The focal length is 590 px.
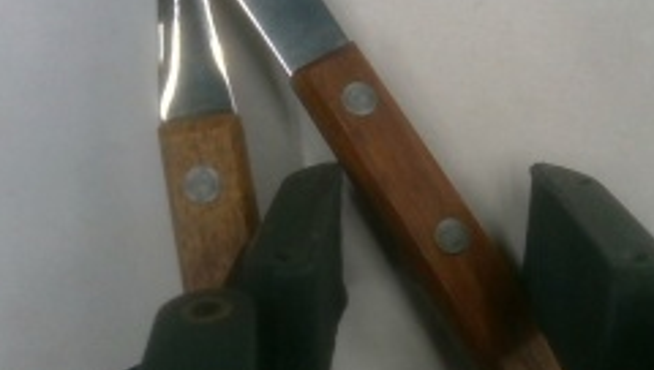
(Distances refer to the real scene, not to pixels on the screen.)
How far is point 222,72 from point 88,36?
31mm

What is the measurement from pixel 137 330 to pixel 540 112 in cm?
8.6

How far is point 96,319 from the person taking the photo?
11.5cm

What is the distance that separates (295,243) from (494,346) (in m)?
0.044

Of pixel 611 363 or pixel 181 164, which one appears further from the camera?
pixel 181 164

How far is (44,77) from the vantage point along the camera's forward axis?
0.117 meters

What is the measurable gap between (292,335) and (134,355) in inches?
2.24

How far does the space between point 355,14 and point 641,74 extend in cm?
5.5

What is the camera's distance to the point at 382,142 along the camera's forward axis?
98 mm

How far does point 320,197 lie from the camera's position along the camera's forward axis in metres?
0.089

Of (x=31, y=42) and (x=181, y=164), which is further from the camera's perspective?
(x=31, y=42)

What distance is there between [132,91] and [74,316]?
43mm

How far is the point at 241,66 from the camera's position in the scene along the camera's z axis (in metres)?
0.112

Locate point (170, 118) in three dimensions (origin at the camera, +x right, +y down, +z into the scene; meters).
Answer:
(-0.025, -0.011, 0.100)

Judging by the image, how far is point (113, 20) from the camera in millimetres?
116

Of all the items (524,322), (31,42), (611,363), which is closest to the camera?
(611,363)

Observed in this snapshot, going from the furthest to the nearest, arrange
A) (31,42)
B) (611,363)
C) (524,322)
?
(31,42) → (524,322) → (611,363)

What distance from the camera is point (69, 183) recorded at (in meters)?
0.116

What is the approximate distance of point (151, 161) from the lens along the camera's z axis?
11.4cm

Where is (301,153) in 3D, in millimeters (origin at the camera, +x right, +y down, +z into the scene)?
(-5, -6, 112)

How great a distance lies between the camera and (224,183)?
9.7cm

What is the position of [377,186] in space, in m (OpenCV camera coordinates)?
(0.009, 0.000, 0.098)

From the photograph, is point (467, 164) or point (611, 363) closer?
point (611, 363)
